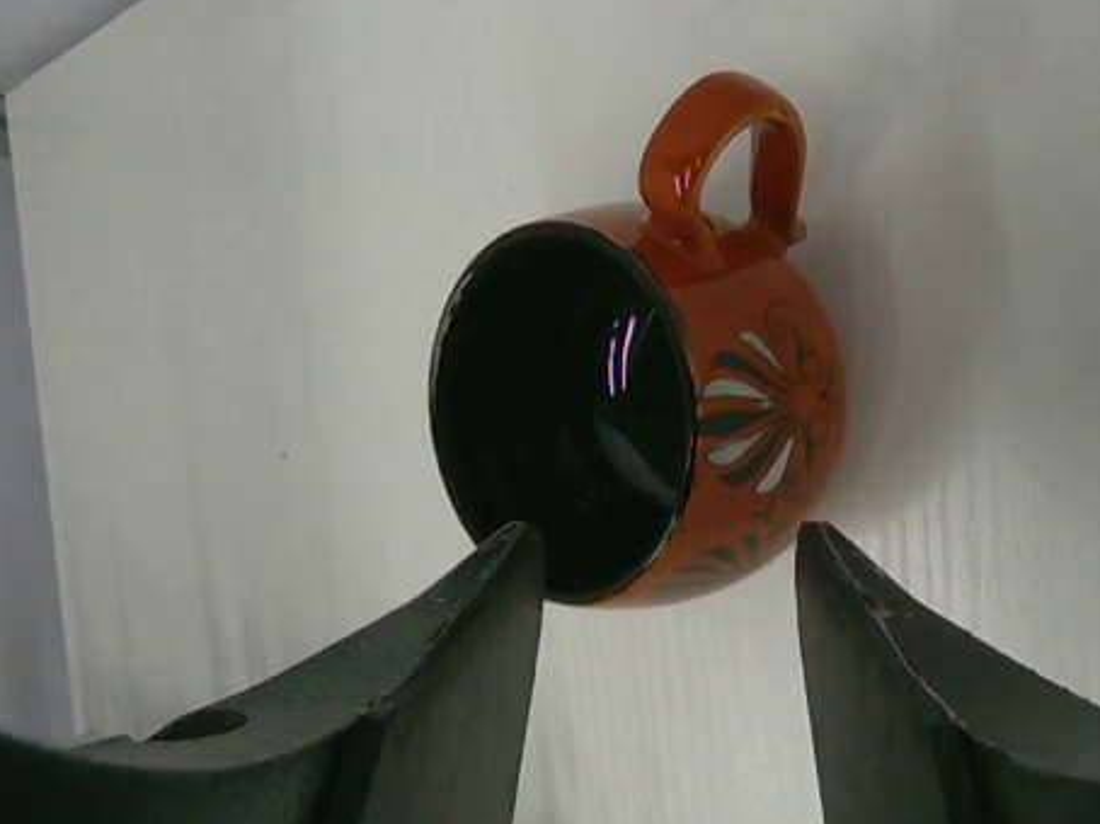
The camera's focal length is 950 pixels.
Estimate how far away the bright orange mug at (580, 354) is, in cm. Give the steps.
True size ≈ 8.1 cm
Endpoints: (430, 380), (825, 314)
Size in pixels = √((825 − 430)² + (380 − 314)²) = 400 px
Distance = focal length × true size / size in pixels = 950 × 8.1 / 400 = 19.2 cm
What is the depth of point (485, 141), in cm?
26.7
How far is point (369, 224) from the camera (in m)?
0.306
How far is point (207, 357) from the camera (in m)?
0.387
